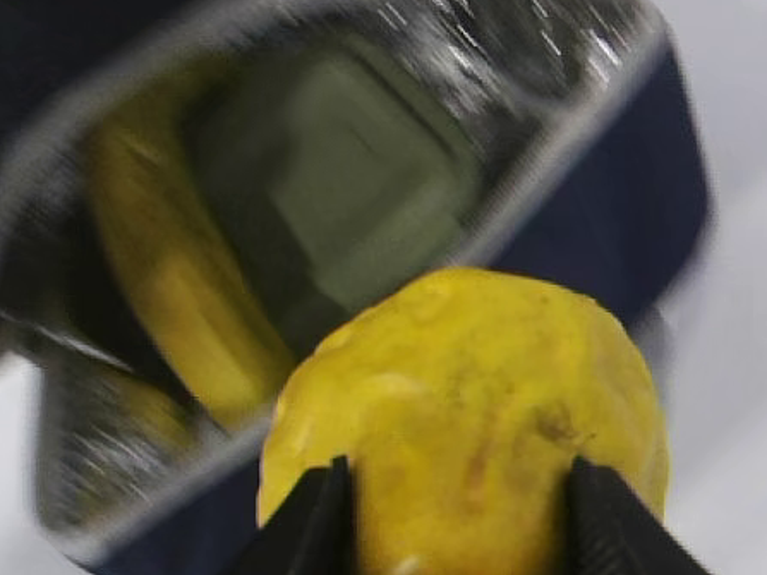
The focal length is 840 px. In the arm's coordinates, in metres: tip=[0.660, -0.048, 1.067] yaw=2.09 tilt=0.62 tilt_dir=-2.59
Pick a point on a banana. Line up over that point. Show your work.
Banana: pixel (170, 272)
Spot straight below the gripper: (455, 521)
Gap right in the picture: about -0.101 m
Gap up in the picture: about 0.084 m
Picture right, in the arm's axes = (cos(yaw), sin(yaw)) = (cos(2.09), sin(2.09)) = (-0.496, 0.868)
Picture up, in the arm's axes = (-sin(yaw), cos(yaw)) = (-0.868, -0.496)
Move = gap right * picture right + gap up * picture up = -0.101 * (-0.496, 0.868) + 0.084 * (-0.868, -0.496) = (-0.023, -0.129) m
Target = tip + move = (0.660, -0.048) + (-0.023, -0.129) = (0.637, -0.177) m
Length of the move = sqrt((-0.023)^2 + (-0.129)^2) = 0.131 m
Lined up already (within 0.02 m)? 0.131 >= 0.02, so no
